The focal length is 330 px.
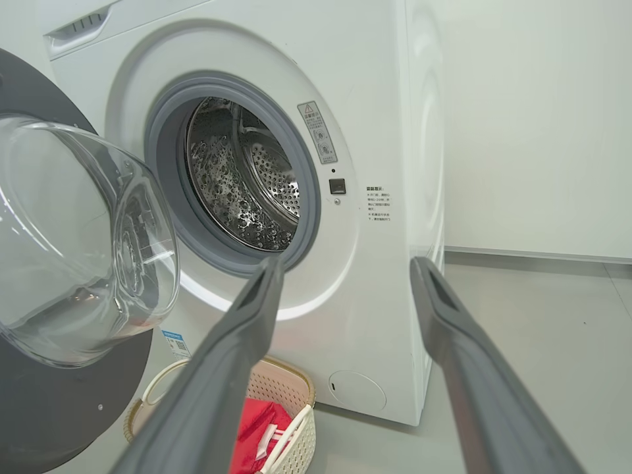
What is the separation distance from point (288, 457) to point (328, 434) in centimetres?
16.7

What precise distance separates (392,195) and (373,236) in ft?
0.194

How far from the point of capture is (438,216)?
72.7 cm

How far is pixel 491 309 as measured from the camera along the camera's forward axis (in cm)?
83.6

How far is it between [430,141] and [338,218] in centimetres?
24.0

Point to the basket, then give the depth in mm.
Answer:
(282, 387), 583 mm

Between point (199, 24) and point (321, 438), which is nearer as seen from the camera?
point (199, 24)

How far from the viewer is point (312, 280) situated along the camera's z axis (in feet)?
1.704

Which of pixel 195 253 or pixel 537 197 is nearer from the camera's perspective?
pixel 195 253

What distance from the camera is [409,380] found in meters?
0.502

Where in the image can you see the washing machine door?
(37, 243)

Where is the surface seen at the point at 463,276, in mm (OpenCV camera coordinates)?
(478, 128, 1022)

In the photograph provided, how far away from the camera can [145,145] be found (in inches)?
21.96

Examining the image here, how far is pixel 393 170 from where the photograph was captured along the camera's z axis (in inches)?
15.17

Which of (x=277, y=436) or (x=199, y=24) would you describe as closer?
(x=199, y=24)

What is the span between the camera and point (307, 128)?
0.428m

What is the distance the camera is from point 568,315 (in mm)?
760

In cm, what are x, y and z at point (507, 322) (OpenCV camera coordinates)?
(48.8, 21.7, 77.9)

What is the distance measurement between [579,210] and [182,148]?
3.152 feet
